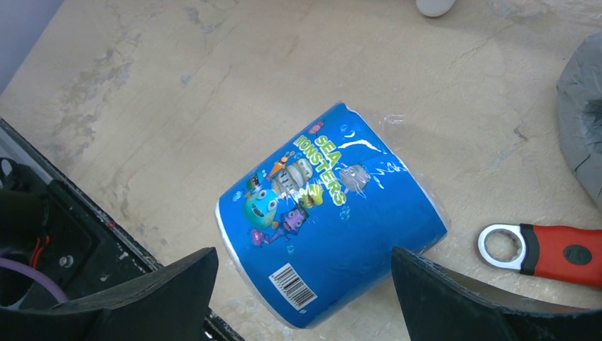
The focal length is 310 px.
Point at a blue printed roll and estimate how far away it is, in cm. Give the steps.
Pixel: (331, 204)
Opposite edges: (246, 279), (401, 161)
Size in the image = sqrt((401 - 246)^2 + (279 - 161)^2) = 195 px
Real size: about 9.9 cm
Distance from the camera = focal length * real size / size in the image = 310 * 9.9 / 195 = 15.7 cm
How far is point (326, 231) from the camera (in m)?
0.155
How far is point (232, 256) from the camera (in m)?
0.166
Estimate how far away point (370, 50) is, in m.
0.293
